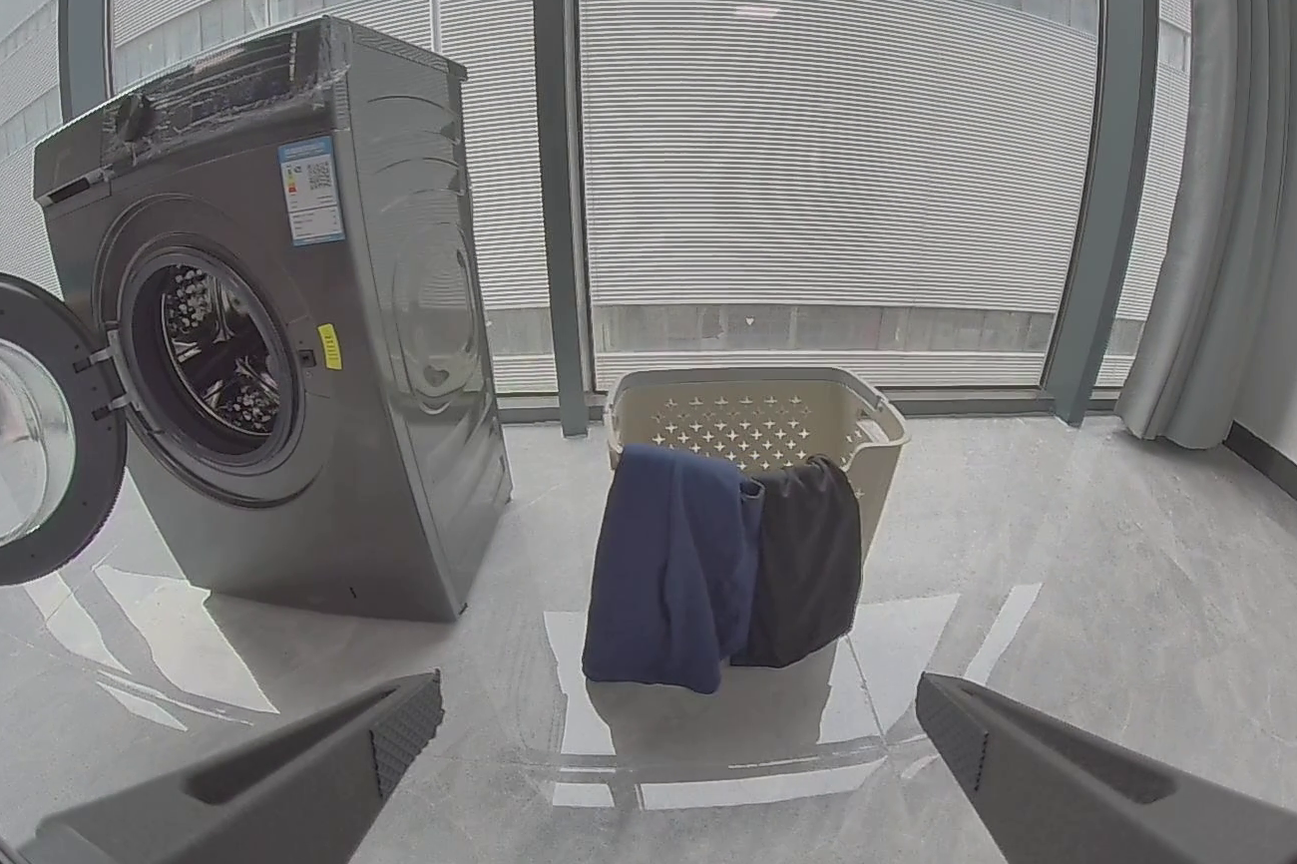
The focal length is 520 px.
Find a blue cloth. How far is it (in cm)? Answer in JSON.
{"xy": [674, 576], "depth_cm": 57.9}
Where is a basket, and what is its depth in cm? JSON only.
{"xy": [754, 416], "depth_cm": 83.3}
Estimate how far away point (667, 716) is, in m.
0.641
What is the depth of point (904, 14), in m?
1.004
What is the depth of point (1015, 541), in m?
0.926
